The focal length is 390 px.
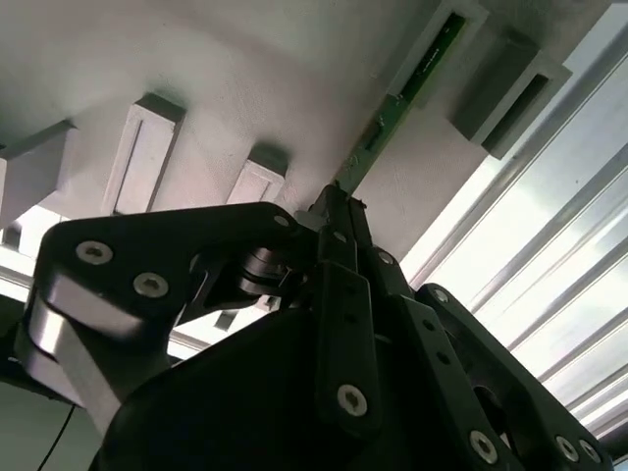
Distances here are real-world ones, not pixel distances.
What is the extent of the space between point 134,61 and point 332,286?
4.70 inches

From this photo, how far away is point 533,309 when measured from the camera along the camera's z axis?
0.220 meters

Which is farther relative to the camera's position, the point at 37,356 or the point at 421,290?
the point at 421,290

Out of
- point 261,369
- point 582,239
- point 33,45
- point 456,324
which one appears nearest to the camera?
point 261,369

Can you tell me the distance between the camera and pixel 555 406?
0.300 feet

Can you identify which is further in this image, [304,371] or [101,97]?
[101,97]

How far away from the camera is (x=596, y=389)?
255 millimetres

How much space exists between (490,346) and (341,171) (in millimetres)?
92

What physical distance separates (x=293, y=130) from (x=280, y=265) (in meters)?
0.070

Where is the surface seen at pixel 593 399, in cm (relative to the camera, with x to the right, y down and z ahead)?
(19.1, 11.4, 26.1)

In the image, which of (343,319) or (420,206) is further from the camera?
(420,206)

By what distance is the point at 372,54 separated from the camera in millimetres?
145

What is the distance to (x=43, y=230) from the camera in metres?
0.197

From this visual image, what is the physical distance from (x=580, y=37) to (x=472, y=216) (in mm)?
82

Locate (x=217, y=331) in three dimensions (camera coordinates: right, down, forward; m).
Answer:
(-0.057, 0.059, 0.234)

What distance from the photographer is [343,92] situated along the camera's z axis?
0.152 metres

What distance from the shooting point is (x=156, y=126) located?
15.0cm

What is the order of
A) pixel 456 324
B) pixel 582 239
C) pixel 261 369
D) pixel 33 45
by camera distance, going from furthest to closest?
pixel 582 239 → pixel 33 45 → pixel 456 324 → pixel 261 369

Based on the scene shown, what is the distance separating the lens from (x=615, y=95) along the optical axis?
0.158 meters

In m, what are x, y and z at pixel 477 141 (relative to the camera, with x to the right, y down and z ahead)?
(0.059, -0.033, 0.139)

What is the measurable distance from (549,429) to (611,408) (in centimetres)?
25.4

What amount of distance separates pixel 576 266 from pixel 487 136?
111mm

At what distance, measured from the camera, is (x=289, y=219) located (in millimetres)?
121
